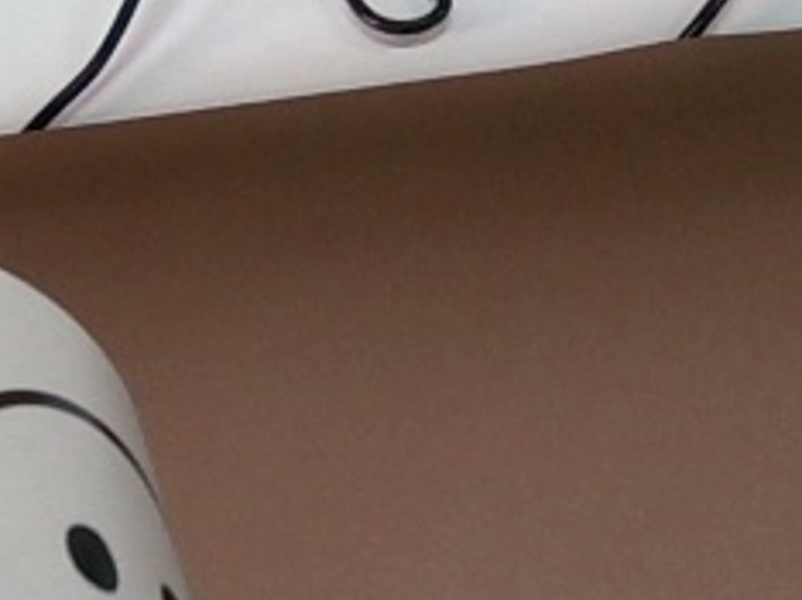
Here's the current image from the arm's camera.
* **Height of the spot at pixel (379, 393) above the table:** 0.0 cm
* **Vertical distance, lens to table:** 40.0 cm
